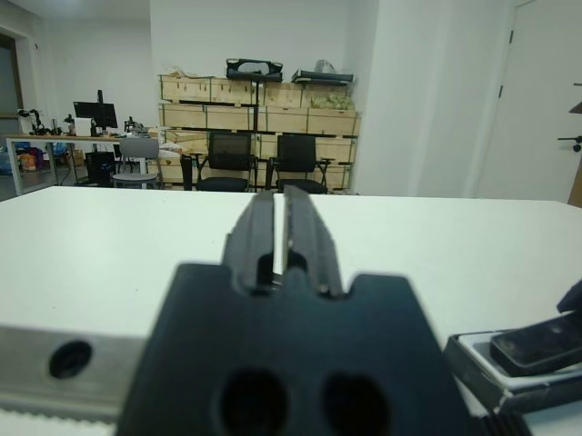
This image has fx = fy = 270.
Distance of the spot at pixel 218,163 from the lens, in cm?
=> 285.5 cm
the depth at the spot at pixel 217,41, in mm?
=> 3050 mm
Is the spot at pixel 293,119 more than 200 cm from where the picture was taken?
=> yes
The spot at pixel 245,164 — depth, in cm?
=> 287.1 cm
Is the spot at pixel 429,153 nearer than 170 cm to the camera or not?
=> no
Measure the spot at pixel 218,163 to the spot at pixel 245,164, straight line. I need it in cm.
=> 28.9 cm
